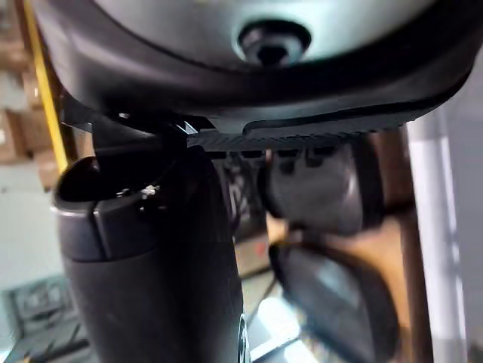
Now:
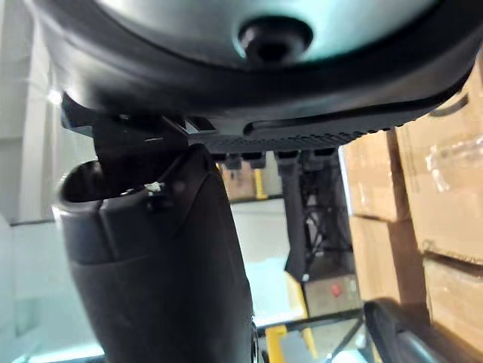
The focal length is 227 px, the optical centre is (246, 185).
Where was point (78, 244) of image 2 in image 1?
on the gripper
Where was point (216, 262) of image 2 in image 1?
on the gripper
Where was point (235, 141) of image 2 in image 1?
on the gripper
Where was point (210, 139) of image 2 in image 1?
on the gripper
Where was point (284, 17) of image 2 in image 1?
moved
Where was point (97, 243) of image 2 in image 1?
on the gripper
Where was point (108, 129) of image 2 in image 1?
on the gripper
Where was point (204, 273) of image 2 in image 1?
on the gripper
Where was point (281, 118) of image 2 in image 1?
on the gripper
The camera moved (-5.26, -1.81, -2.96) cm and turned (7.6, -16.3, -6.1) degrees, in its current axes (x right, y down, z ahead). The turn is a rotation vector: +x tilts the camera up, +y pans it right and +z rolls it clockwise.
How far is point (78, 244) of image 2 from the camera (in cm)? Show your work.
In image 1: it moves with the camera, so can't triangulate
Depth by eye ≈ 5.0 cm
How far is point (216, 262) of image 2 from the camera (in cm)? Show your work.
In image 1: it moves with the camera, so can't triangulate
Depth by eye ≈ 7.0 cm
